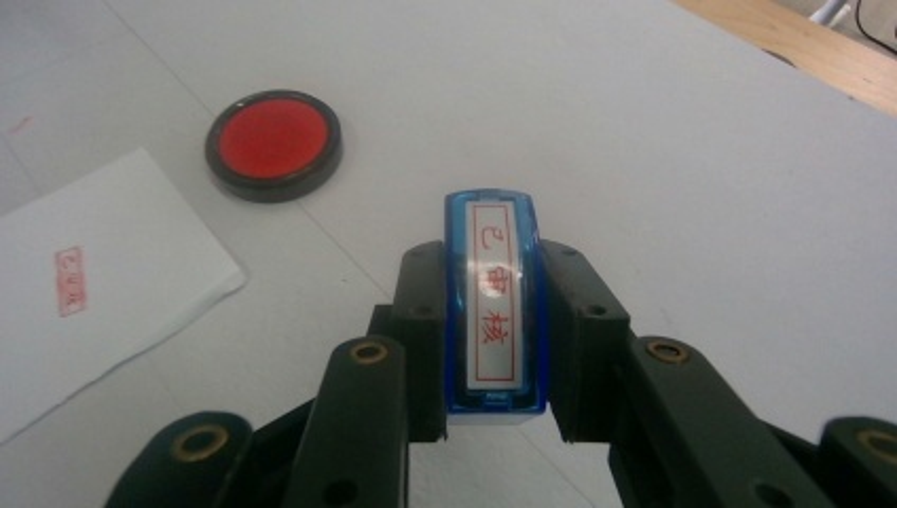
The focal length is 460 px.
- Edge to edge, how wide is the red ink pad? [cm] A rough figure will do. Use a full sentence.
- To grasp the red ink pad, the gripper must open about 7 centimetres.
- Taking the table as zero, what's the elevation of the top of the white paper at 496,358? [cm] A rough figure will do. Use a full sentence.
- Measured up from the table, the highest point of the white paper at 496,358 is at 9 centimetres.
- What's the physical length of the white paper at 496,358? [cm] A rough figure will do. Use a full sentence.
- A ruler laid along the white paper at 496,358 would read about 5 centimetres.
